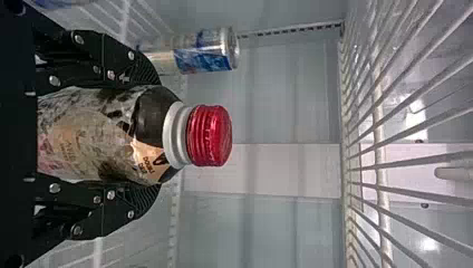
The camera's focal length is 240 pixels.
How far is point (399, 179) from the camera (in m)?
0.338
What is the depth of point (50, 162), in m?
0.154
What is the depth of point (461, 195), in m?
0.320
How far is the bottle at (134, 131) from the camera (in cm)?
13.8
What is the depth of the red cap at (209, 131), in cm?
13.4
